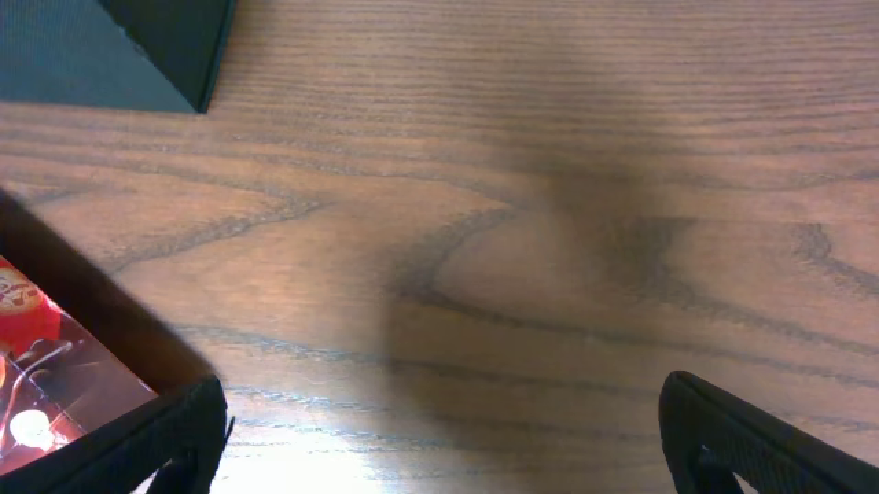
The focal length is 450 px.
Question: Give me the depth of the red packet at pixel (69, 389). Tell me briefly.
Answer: Looks like 5.4 in.

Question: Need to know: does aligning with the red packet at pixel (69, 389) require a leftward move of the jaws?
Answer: Yes

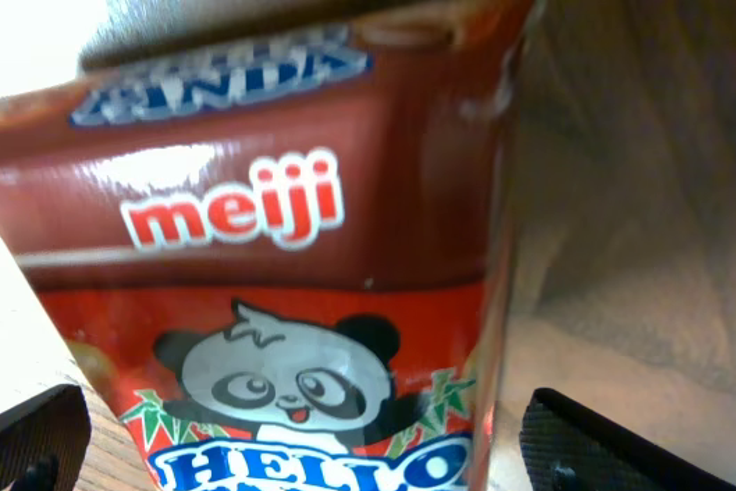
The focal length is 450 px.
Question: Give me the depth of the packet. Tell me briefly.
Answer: Looks like 1.9 in.

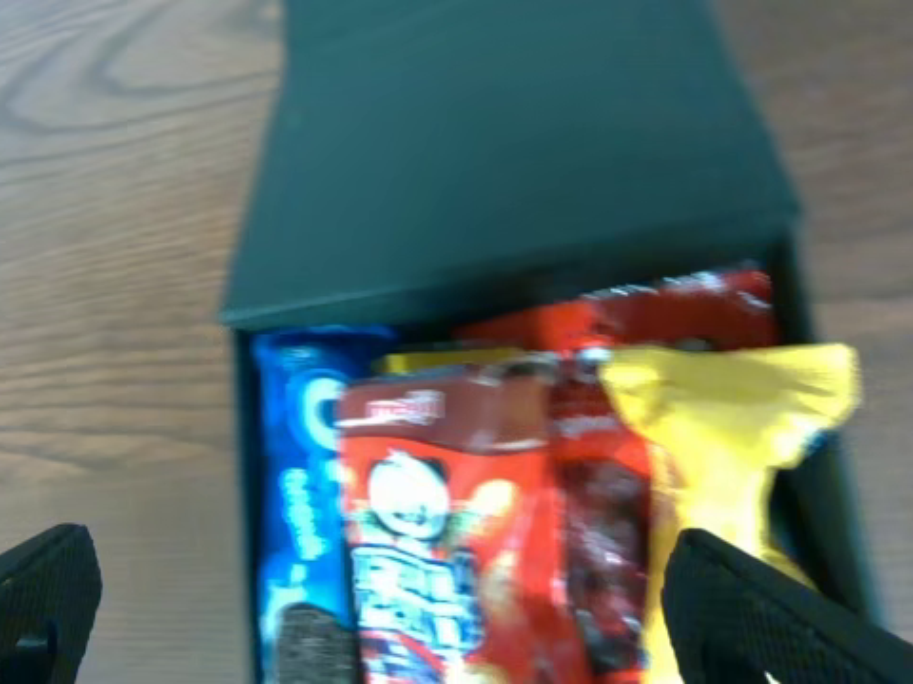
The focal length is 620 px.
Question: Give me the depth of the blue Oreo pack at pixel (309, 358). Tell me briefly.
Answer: Looks like 9.4 in.

